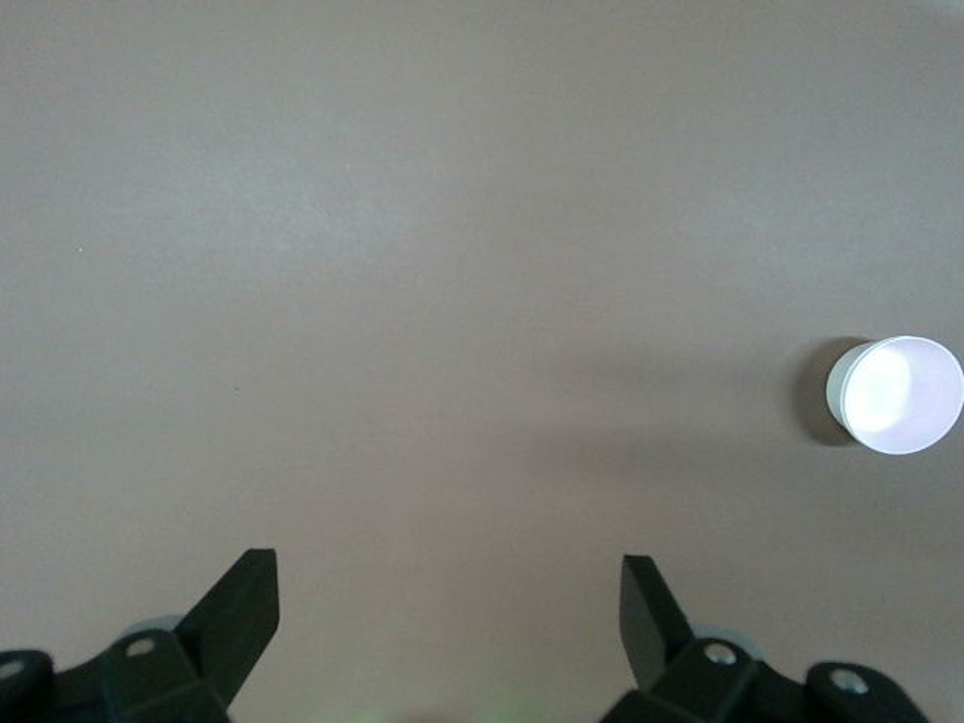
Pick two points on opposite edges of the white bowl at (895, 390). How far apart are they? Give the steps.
Actual size ≈ 11.6 cm
Edge pixels: (895, 338), (895, 454)
Size in the image = 454 - 338 = 116 px
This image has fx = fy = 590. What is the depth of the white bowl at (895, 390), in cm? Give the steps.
Distance from the camera = focal length * actual size / size in the image = 590 * 11.6 / 116 = 59.0 cm
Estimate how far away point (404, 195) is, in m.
0.589
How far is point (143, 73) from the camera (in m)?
0.567
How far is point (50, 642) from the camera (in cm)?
65.6
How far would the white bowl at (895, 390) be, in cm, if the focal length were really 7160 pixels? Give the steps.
Distance from the camera = focal length * actual size / size in the image = 7160 * 11.6 / 116 = 716.0 cm
